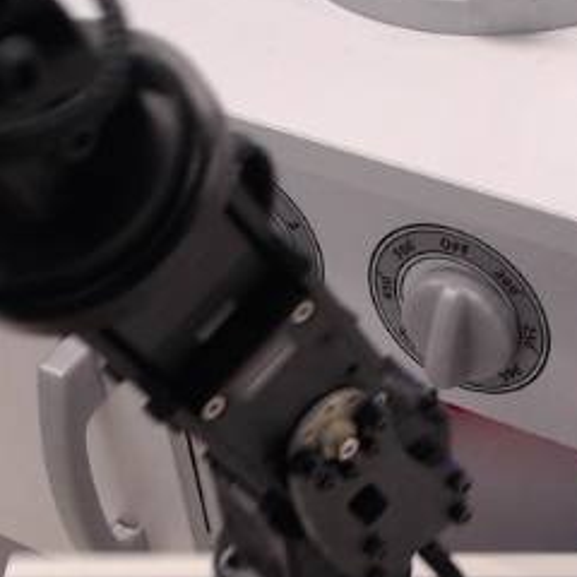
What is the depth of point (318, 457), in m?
0.269
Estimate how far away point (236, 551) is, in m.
0.329
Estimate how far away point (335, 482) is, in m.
0.278
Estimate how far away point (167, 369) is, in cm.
23.9
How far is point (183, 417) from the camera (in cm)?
24.1
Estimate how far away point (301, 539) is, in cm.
29.9
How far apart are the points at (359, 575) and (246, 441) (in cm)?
6.1
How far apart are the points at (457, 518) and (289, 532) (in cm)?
4.5
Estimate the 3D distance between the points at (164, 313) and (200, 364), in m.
0.018
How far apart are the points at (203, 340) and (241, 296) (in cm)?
1.0
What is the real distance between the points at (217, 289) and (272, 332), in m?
0.013
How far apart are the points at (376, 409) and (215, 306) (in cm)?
4.5
